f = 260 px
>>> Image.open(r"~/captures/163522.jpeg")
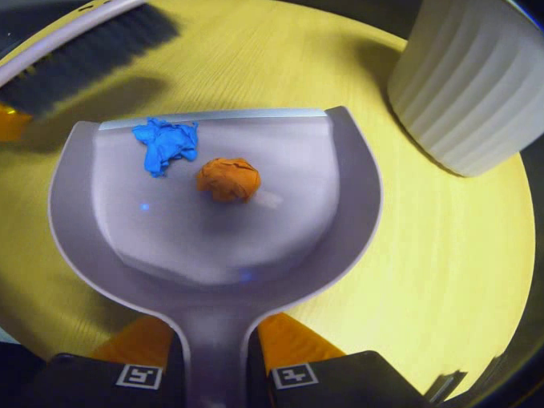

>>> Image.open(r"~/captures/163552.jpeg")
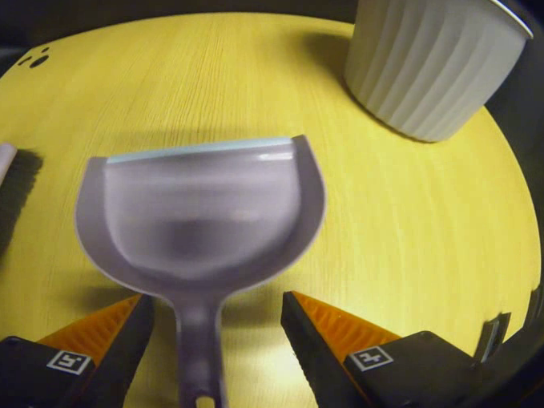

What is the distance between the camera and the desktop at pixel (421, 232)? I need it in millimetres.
216
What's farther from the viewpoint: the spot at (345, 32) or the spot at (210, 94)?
spot at (345, 32)
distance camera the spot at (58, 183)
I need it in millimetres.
184
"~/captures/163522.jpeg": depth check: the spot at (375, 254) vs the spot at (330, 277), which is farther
spot at (375, 254)
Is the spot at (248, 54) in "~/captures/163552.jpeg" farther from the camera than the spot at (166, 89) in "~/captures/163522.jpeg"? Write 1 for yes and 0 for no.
1
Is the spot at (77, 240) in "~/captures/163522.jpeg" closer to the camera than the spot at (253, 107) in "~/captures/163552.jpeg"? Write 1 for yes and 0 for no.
1
